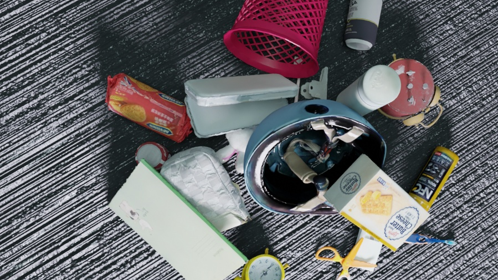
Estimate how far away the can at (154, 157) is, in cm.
94.4
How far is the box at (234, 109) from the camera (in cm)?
96.9
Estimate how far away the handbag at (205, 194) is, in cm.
93.6
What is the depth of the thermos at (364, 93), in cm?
93.9
